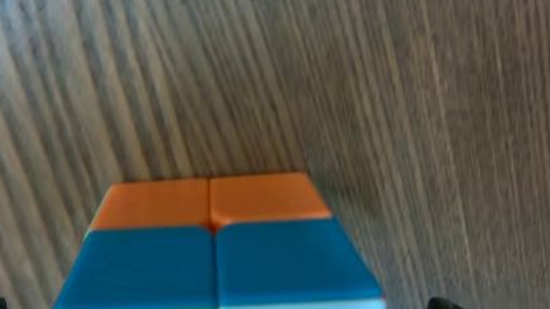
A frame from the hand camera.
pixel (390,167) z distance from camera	11.3 cm
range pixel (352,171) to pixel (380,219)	1.6 cm
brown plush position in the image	not in frame
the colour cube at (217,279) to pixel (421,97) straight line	6.8 cm
